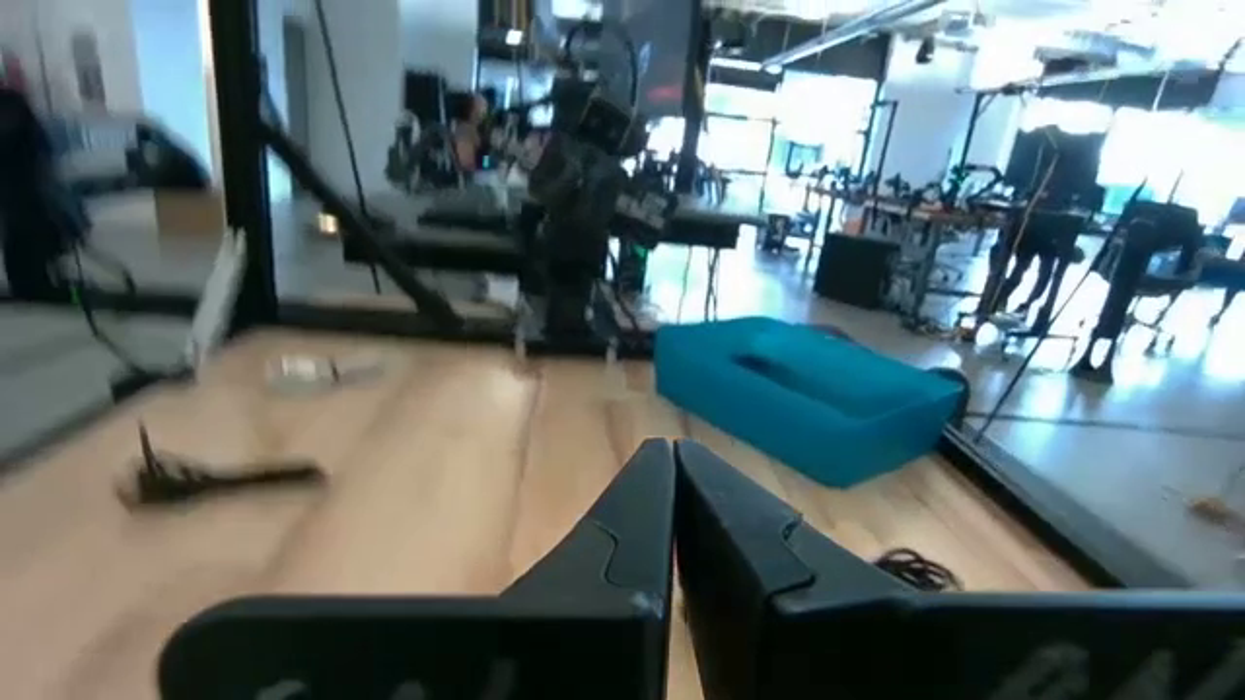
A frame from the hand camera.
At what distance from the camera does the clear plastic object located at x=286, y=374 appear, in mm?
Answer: ~596 mm.
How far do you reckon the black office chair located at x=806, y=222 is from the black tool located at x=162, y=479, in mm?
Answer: ~4777 mm.
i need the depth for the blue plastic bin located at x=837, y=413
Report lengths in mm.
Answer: ~498 mm.
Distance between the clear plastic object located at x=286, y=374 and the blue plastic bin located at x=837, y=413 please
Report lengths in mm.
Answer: ~498 mm.
